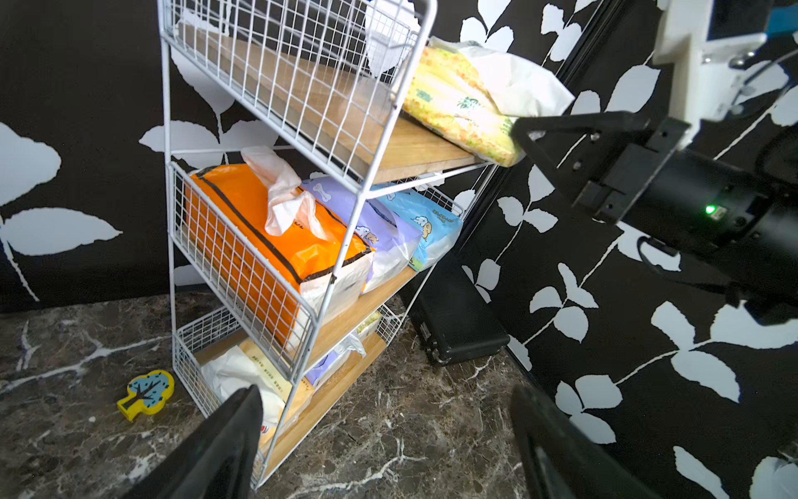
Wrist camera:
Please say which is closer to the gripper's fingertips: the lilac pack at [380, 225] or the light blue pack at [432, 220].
the lilac pack
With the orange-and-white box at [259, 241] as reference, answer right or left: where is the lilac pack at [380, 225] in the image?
right
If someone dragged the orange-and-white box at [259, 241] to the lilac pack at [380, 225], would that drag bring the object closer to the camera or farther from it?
farther
